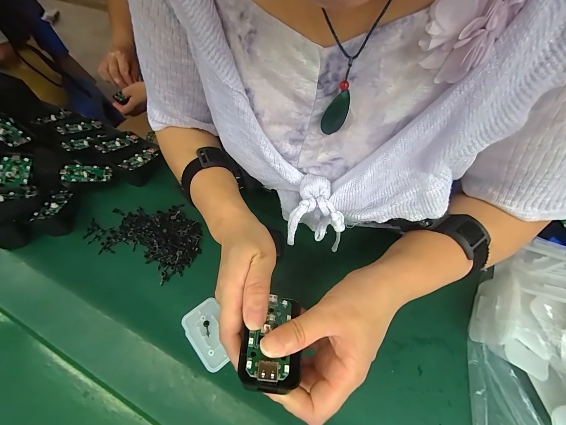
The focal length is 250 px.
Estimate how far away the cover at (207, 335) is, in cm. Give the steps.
Edges: (194, 308), (228, 362)
Real size ~ 7.0 cm
Size in pixels = sqrt((228 - 194)**2 + (362 - 308)**2) = 64 px
Depth = focal length * real size / size in pixels = 250 * 7.0 / 64 = 27.3 cm
